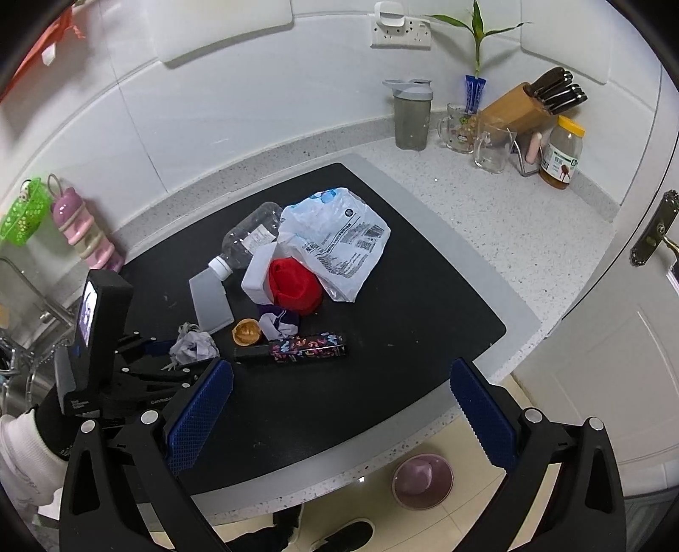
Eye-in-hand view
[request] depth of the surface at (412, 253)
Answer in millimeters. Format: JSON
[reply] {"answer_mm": 344}
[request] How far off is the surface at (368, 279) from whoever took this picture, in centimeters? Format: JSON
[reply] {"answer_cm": 32}
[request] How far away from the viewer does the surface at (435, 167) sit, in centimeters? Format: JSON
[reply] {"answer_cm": 47}
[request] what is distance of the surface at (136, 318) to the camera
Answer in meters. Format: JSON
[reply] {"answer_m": 0.32}
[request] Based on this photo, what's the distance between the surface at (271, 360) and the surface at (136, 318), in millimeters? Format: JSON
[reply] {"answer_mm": 265}
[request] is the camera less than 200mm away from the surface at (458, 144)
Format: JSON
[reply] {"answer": false}
